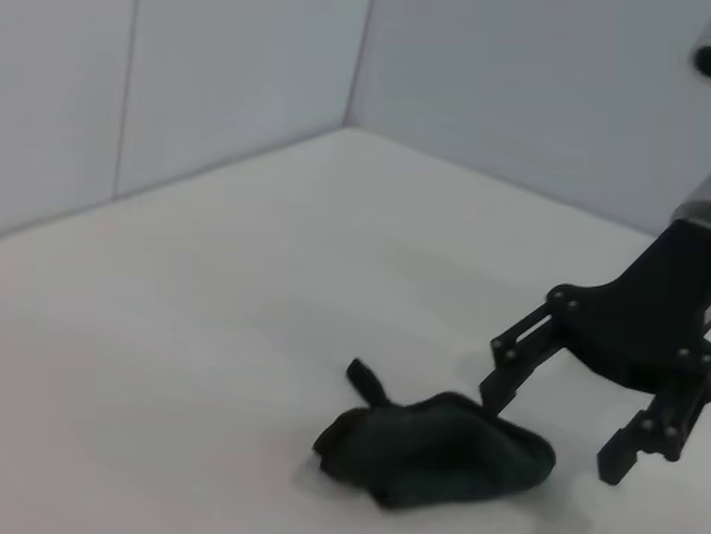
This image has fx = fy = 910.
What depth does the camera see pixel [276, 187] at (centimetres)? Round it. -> The depth is 82 cm.
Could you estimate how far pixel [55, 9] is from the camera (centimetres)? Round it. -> Around 58 cm.
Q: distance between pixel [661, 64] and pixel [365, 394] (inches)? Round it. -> approx 21 in
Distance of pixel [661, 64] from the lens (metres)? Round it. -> 0.88 m from the camera.
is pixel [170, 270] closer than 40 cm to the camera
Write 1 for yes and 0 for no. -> 0
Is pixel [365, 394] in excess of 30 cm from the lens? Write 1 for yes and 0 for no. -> 1
